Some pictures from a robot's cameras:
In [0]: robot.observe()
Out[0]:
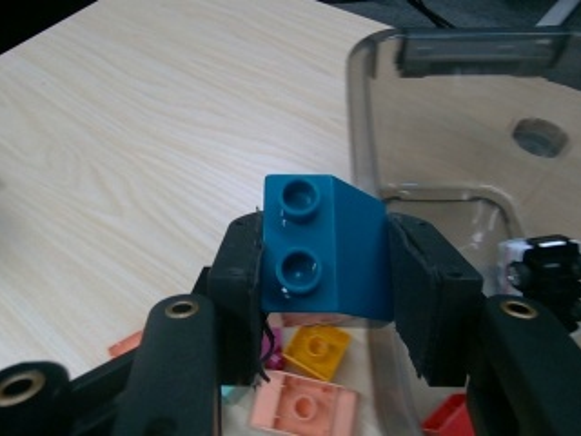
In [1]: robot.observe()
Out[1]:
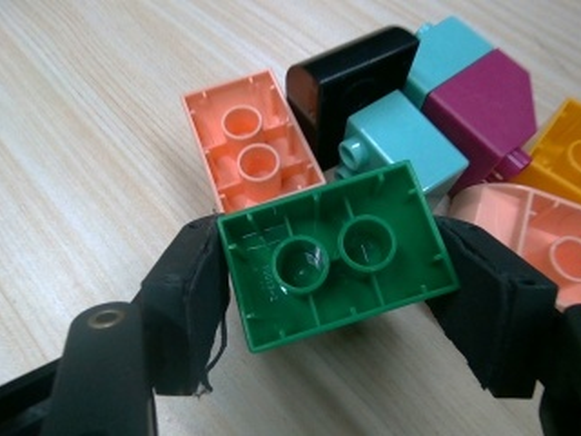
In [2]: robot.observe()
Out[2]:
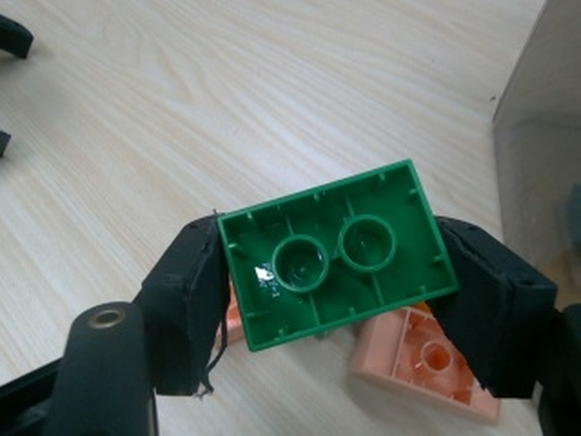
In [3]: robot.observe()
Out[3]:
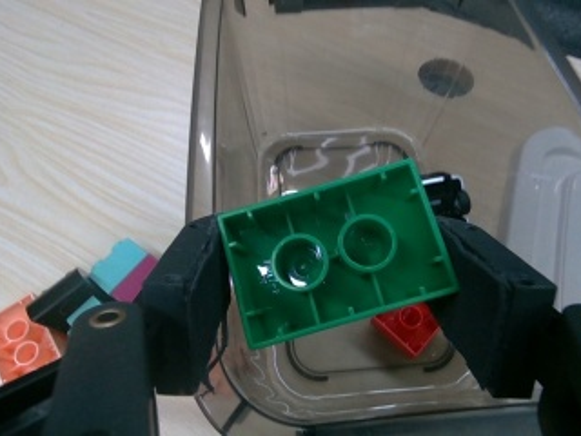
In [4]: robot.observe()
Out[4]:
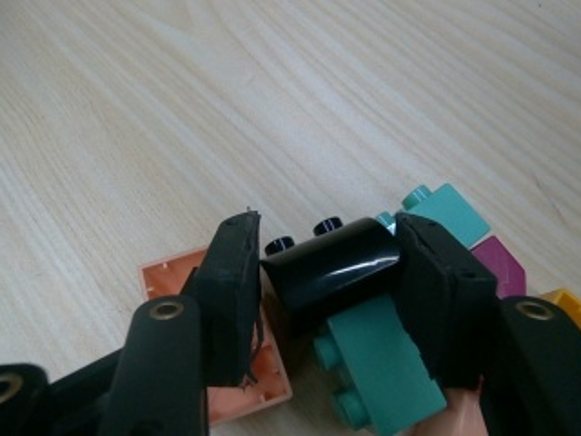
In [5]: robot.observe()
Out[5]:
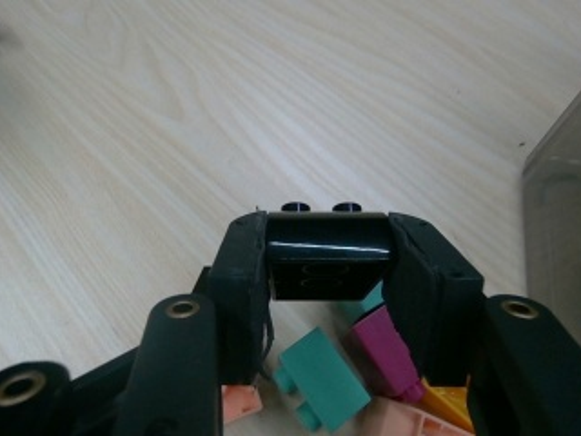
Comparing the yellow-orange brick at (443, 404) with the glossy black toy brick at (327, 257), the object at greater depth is the yellow-orange brick.
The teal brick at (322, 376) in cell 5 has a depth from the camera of 14.1 centimetres.
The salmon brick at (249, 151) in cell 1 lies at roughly 12.1 centimetres from the camera.
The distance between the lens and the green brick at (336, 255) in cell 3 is 8.5 centimetres.
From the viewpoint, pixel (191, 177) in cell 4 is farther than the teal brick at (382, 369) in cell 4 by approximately 5.8 centimetres.
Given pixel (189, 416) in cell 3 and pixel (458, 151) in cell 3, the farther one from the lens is pixel (458, 151) in cell 3.
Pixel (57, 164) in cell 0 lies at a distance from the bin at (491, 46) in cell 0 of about 36.2 centimetres.
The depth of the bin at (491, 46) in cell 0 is 23.4 centimetres.
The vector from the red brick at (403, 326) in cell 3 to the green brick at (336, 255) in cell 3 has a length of 16.0 centimetres.
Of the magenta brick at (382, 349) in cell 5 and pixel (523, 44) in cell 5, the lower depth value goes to the magenta brick at (382, 349) in cell 5.
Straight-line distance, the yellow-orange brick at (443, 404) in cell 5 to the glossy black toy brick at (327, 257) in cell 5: 9.7 centimetres.
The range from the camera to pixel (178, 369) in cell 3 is 7.1 centimetres.
